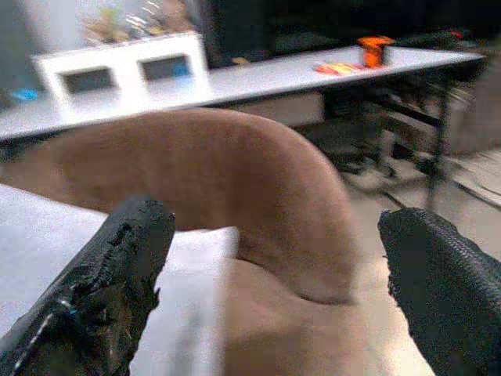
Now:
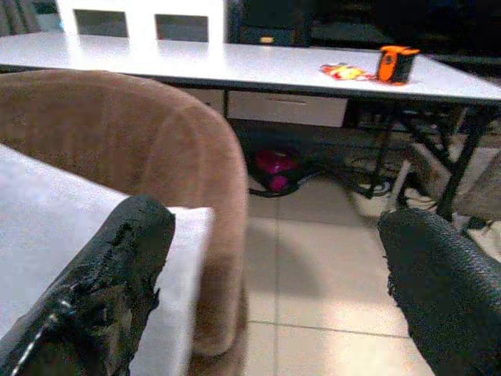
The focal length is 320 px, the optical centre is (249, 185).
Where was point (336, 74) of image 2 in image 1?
[331, 71]
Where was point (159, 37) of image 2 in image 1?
[148, 79]
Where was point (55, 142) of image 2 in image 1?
[137, 178]
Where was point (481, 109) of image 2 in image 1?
[447, 70]
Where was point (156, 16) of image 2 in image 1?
[140, 62]
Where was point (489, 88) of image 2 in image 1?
[445, 54]
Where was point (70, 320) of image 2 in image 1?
on the gripper
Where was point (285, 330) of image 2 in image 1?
hidden
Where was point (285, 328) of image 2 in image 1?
hidden
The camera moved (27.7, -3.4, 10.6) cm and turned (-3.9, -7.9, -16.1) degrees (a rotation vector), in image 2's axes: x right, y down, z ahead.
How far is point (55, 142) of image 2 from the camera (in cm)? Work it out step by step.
Match in image 1: (137, 178)
Lens distortion: small
Without the rotation = (137, 178) rotated by (3.9, 7.9, 16.1) degrees = (192, 133)
Parallax in x = 192 - 55 = 137 px
Pixels from centre = 192 - 249 = -57 px
Depth = (focal length * move right - pixels from centre * move ahead) / parallax = (320 * 27.7 - (-57) * 10.6) / 137 = (8864 - (-604.2)) / 137 = 9468.2 / 137 = 69.1 cm
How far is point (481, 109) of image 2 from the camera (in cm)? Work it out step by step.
Match in image 1: (447, 70)
Lens distortion: small
Without the rotation = (447, 70) rotated by (3.9, 7.9, 16.1) degrees = (552, 106)
Parallax in x = 552 - 481 = 71 px
Pixels from centre = 552 - 249 = 303 px
Depth = (focal length * move right - pixels from centre * move ahead) / parallax = (320 * 27.7 - 303 * 10.6) / 71 = (8864 - 3211.8) / 71 = 5652.2 / 71 = 79.6 cm
